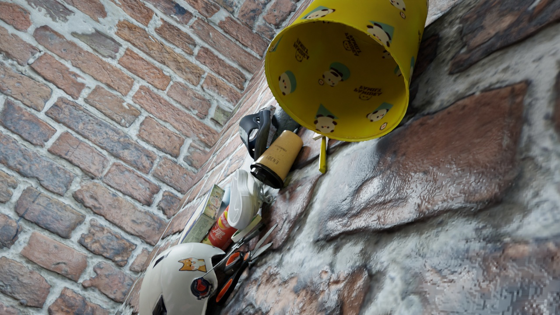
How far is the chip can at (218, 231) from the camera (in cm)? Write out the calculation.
Opposite edges: (228, 205), (201, 242)
True size across the line of sight ≈ 12.2 cm
Apparent size = √((228 - 201)² + (242 - 205)²) = 46 px
Focal length ≈ 400 px
Depth = focal length × true size / apparent size = 400 × 12.2 / 46 = 106.1 cm
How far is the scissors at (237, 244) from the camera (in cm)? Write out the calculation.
Opposite edges: (202, 277), (261, 219)
True size across the line of sight ≈ 18.1 cm
Apparent size = √((261 - 202)² + (277 - 219)²) = 83 px
Depth = focal length × true size / apparent size = 400 × 18.1 / 83 = 87.2 cm
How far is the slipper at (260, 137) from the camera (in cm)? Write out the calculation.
Opposite edges: (263, 109), (254, 160)
True size across the line of sight ≈ 14.1 cm
Apparent size = √((263 - 254)² + (160 - 109)²) = 52 px
Depth = focal length × true size / apparent size = 400 × 14.1 / 52 = 108.5 cm
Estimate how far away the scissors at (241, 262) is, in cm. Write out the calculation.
Opposite edges: (277, 224), (214, 301)
True size across the line of sight ≈ 20.9 cm
Apparent size = √((277 - 214)² + (301 - 224)²) = 99 px
Depth = focal length × true size / apparent size = 400 × 20.9 / 99 = 84.4 cm
